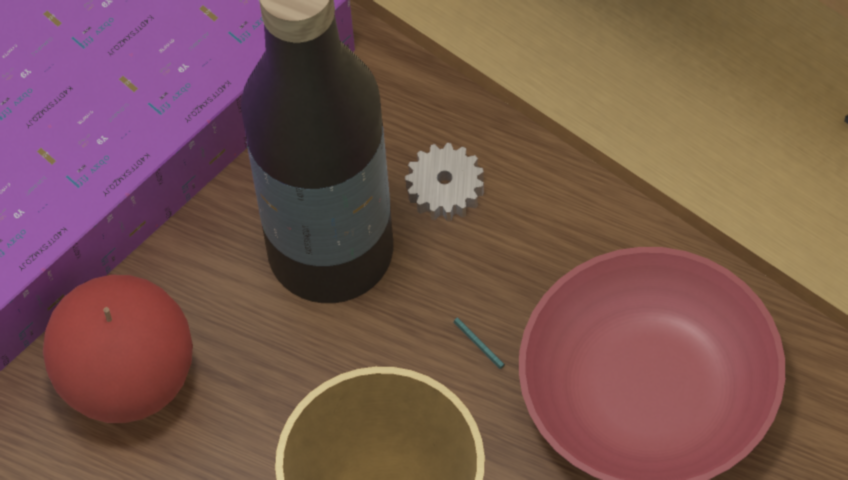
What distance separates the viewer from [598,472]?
4.243ft

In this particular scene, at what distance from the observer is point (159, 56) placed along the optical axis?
1367 millimetres

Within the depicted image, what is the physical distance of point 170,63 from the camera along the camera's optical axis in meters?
1.365

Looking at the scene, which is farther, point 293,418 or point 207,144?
point 207,144

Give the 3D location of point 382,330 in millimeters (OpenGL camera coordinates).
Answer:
(-19, -42, -1356)

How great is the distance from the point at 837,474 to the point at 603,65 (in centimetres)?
23.0

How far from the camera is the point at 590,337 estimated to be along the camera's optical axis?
1.345m

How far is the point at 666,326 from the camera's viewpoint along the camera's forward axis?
1.348 meters

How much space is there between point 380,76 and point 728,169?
0.177 m

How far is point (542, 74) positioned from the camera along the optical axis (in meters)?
1.399

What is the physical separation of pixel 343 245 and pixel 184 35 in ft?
0.453

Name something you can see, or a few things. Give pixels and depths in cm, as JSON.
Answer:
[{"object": "bowl", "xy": [652, 366], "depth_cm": 133.9}, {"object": "bottle", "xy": [317, 156], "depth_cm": 123.8}]

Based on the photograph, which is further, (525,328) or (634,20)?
(634,20)

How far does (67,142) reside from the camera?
1.348 metres

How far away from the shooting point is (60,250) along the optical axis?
1.323 m

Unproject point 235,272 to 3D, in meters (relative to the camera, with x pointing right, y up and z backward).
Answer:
(-0.089, -0.015, -1.372)

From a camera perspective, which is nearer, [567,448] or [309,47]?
[309,47]

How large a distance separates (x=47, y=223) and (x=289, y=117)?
162 millimetres
